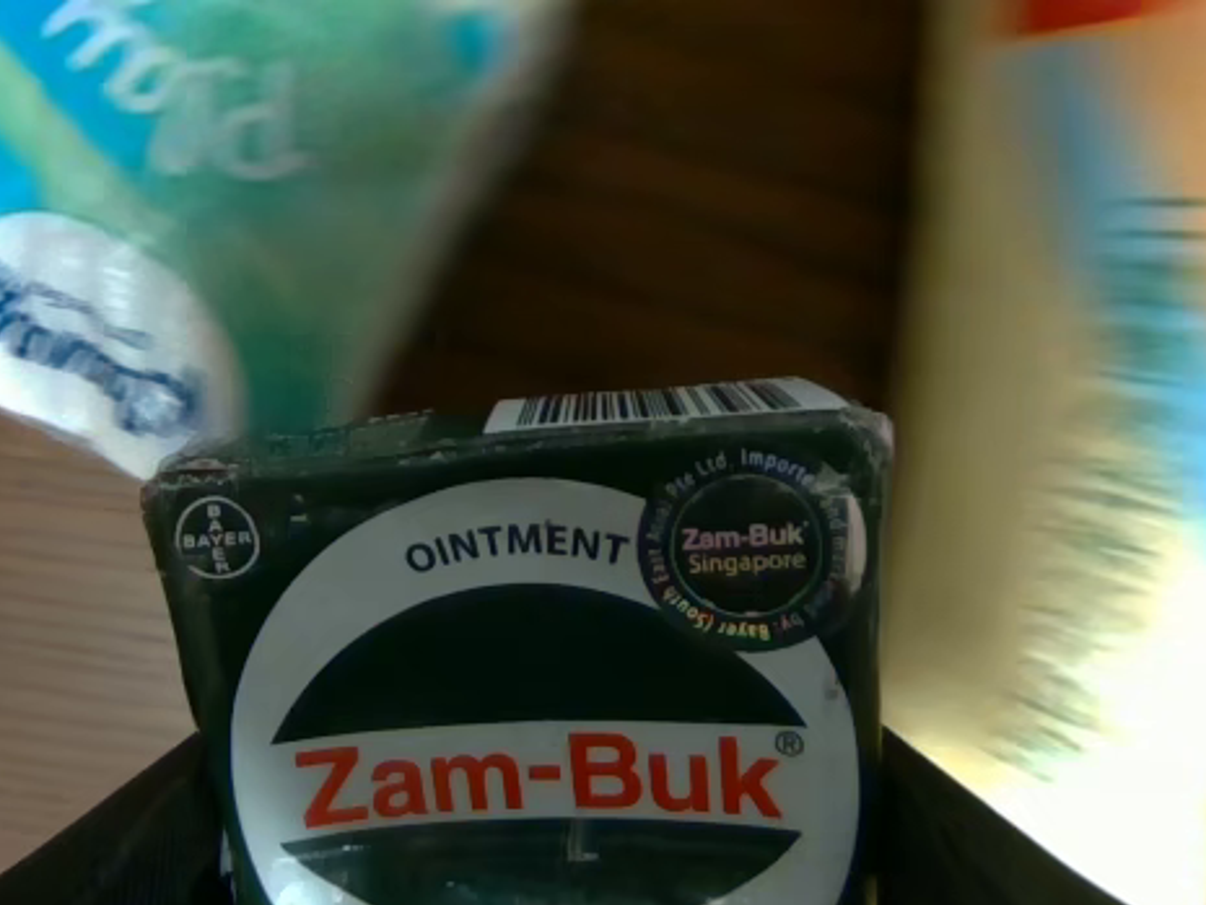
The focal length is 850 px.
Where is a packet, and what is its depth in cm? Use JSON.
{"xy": [527, 618], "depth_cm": 7.1}
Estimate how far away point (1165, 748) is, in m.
0.10
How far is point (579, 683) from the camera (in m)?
0.07
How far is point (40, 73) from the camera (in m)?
0.08
